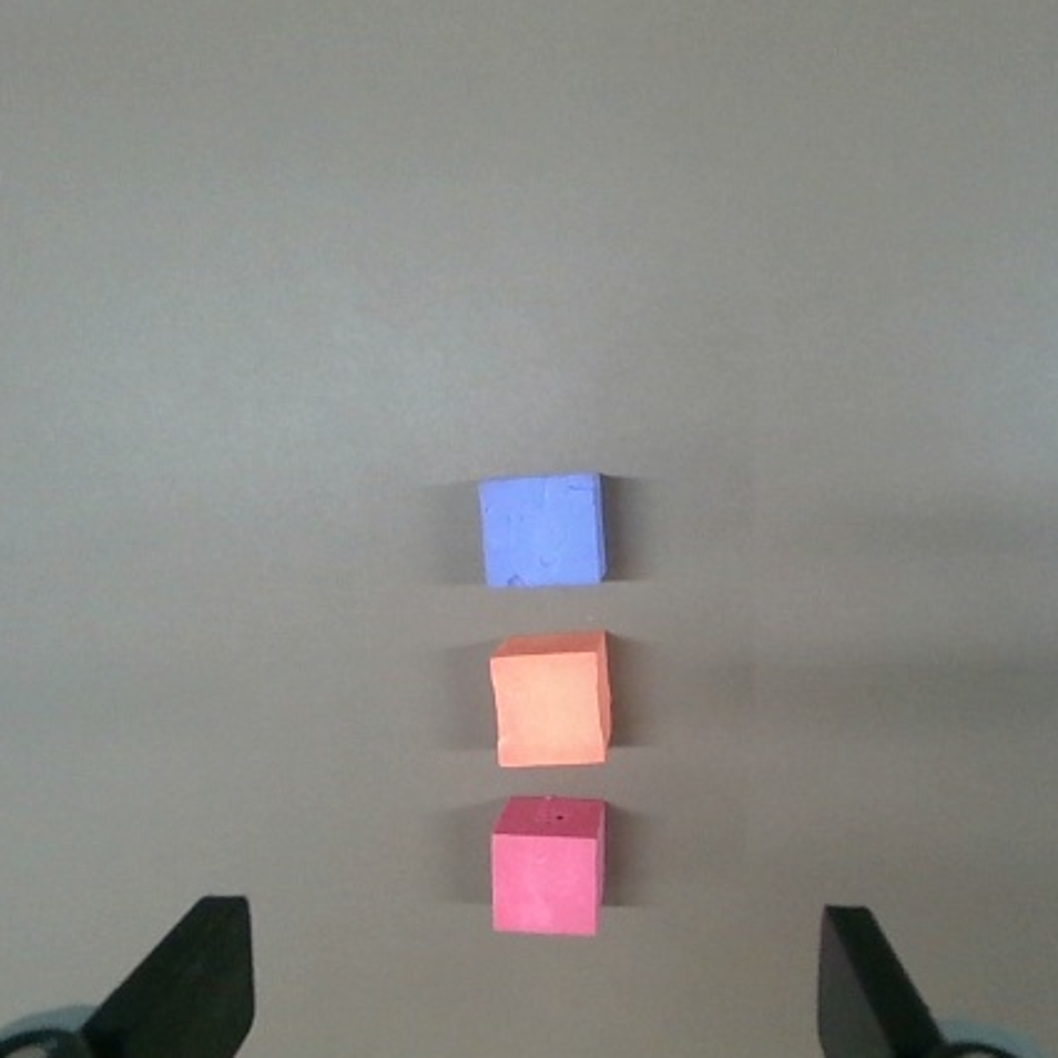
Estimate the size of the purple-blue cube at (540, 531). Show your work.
Physical span ≈ 6.3 cm
Edge pixels: (485, 535), (601, 528)
Apparent span = √((601 - 485)² + (535 - 528)²) = 116 px
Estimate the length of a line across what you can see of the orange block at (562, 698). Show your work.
Physical span ≈ 6.3 cm
Edge pixels: (495, 702), (609, 696)
Apparent span = √((609 - 495)² + (702 - 696)²) = 114 px
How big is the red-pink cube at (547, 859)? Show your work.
Physical span ≈ 7.8 cm
Edge pixels: (544, 931), (550, 797)
Apparent span = √((550 - 544)² + (931 - 797)²) = 134 px
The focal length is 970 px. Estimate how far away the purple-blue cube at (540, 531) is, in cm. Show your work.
Distance = focal length × physical span / apparent span = 970 × 6.3 / 116 = 52.7 cm
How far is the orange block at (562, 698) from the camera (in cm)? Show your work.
Distance = focal length × physical span / apparent span = 970 × 6.3 / 114 = 53.6 cm
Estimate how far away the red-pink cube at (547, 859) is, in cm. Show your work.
Distance = focal length × physical span / apparent span = 970 × 7.8 / 134 = 56.5 cm
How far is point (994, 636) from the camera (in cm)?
56.5
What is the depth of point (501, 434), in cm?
57.0
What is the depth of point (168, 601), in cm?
60.0
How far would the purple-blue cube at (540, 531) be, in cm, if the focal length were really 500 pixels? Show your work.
Distance = focal length × physical span / apparent span = 500 × 6.3 / 116 = 27.2 cm
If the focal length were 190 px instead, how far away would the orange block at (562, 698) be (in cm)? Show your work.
Distance = focal length × physical span / apparent span = 190 × 6.3 / 114 = 10.5 cm
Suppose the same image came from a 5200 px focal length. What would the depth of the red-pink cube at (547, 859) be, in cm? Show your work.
Distance = focal length × physical span / apparent span = 5200 × 7.8 / 134 = 302.7 cm
